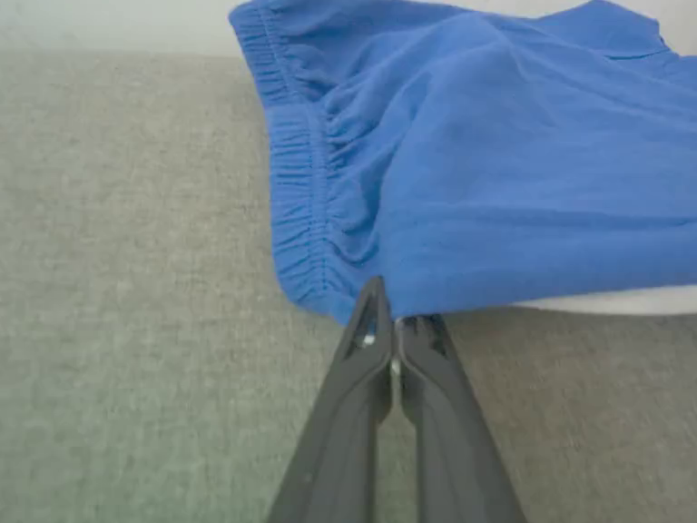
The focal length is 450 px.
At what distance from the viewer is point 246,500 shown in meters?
0.101

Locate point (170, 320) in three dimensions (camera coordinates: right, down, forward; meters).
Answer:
(-0.047, 0.016, 0.127)

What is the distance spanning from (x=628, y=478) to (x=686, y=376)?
0.046 meters

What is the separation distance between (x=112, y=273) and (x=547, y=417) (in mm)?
129

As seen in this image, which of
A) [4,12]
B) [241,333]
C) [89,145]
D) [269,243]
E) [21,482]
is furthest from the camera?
[4,12]

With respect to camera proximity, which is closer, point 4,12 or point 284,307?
point 284,307

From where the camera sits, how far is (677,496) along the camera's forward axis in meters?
0.107

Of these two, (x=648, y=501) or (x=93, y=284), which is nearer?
(x=648, y=501)

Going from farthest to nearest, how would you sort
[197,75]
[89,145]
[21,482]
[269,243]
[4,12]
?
[4,12] > [197,75] > [89,145] > [269,243] > [21,482]

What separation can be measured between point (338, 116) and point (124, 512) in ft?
0.442

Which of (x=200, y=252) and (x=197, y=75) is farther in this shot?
(x=197, y=75)

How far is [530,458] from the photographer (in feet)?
0.363

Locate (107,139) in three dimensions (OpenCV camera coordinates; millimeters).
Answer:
(-87, -45, 173)

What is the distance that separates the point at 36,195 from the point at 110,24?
0.273 meters

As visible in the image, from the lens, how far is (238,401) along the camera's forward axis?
114mm

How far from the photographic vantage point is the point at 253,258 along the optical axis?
143mm

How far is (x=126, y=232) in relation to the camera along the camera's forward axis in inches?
5.71

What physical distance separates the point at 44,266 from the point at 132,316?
3.1cm

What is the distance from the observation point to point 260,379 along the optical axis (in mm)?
118

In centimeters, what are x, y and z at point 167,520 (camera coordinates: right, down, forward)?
(-3.8, 5.4, 9.8)

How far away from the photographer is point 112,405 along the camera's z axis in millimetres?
112

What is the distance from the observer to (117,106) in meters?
0.188

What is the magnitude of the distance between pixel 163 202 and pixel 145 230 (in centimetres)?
1.3
